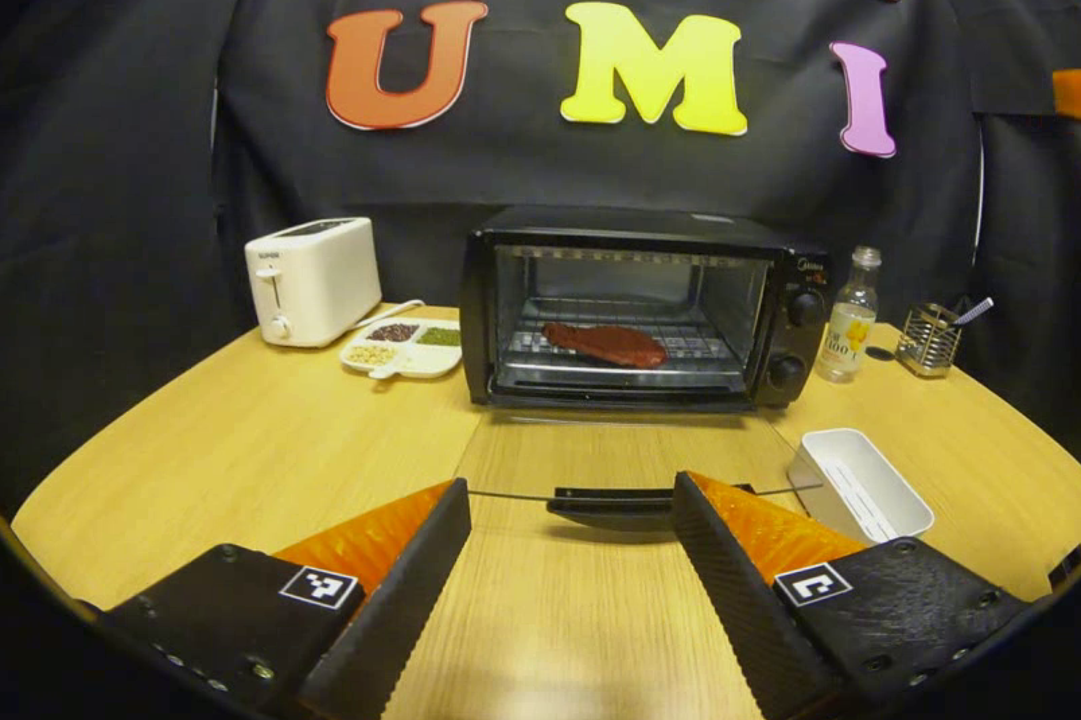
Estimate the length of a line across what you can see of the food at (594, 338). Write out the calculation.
Real size ≈ 13.2 cm
Endpoints: (545, 324), (667, 359)
Size in pixels = √((667 − 545)² + (359 − 324)²) = 127 px
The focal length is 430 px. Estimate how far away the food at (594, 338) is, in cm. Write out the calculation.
Distance = focal length × real size ÷ size in pixels = 430 × 13.2 ÷ 127 = 44.7 cm
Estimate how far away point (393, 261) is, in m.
0.709
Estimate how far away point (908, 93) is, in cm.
62.0
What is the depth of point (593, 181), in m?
0.714
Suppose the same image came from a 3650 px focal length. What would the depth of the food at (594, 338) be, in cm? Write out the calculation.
Distance = focal length × real size ÷ size in pixels = 3650 × 13.2 ÷ 127 = 379.4 cm
